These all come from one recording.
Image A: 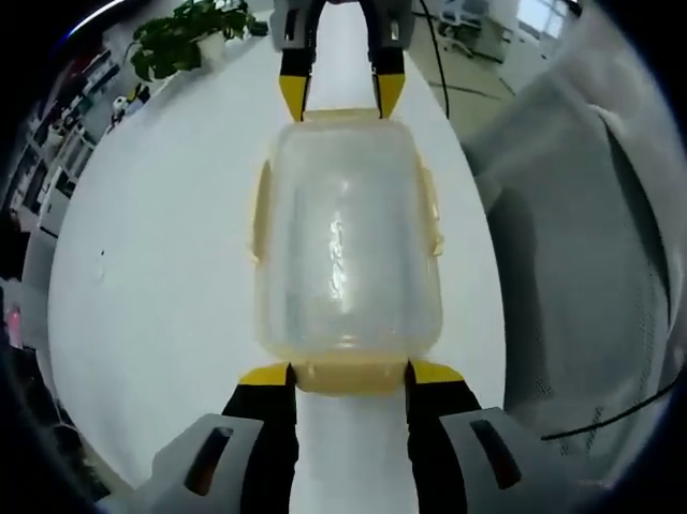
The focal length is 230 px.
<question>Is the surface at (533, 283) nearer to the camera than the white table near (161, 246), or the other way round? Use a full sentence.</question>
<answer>Of the two, the white table near (161, 246) and the surface at (533, 283), the one nearest the camera is the surface at (533, 283).</answer>
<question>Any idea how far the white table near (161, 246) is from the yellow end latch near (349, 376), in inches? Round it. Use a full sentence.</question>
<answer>As the crow flies, the white table near (161, 246) to the yellow end latch near (349, 376) is 11 in.</answer>
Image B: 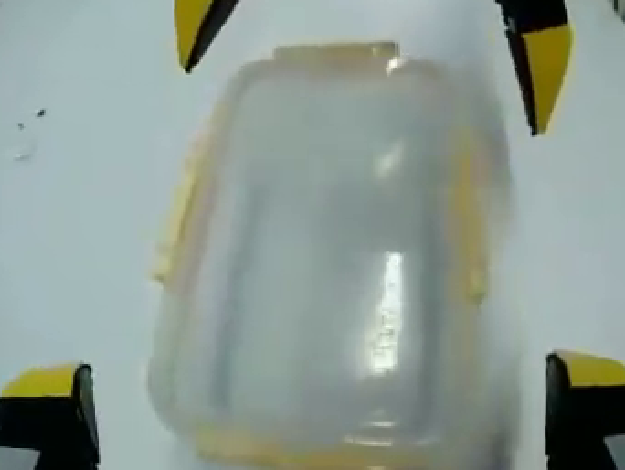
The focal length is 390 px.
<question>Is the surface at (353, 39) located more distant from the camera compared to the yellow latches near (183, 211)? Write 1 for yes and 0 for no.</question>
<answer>1</answer>
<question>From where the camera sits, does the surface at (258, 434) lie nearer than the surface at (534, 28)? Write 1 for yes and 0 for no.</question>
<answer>0</answer>
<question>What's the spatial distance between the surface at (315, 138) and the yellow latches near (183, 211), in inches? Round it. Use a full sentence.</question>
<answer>The real-world distance between the surface at (315, 138) and the yellow latches near (183, 211) is approximately 4 in.</answer>
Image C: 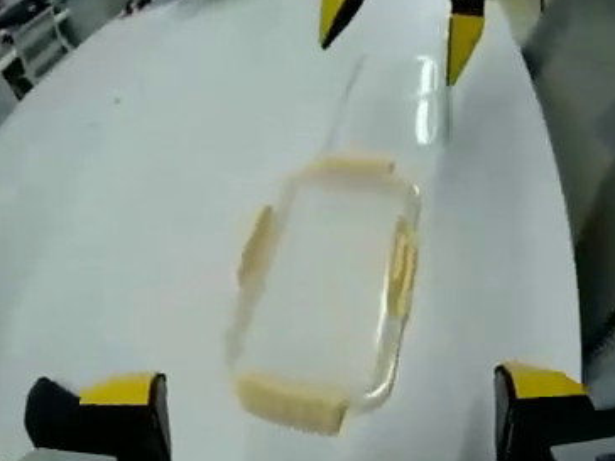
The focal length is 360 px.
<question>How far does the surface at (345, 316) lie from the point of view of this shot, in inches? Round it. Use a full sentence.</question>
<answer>The z-distance from the camera to the surface at (345, 316) is 9 in.</answer>
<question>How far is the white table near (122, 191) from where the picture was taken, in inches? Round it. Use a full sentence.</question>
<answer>The distance between the lens and the white table near (122, 191) is 14 in.</answer>
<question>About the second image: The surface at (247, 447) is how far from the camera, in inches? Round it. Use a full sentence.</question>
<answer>The range from the camera to the surface at (247, 447) is 7 in.</answer>
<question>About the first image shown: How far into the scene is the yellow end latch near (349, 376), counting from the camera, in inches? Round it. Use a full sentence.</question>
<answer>The distance from the camera to the yellow end latch near (349, 376) is 4 in.</answer>
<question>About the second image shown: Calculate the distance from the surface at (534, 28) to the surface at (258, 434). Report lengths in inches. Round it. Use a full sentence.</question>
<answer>The surface at (534, 28) and the surface at (258, 434) are 8 in apart.</answer>
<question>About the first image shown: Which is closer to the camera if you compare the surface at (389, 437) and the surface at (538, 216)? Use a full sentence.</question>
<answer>Looking at the surface at (389, 437) and the surface at (538, 216), the camera sits closer to the surface at (389, 437).</answer>
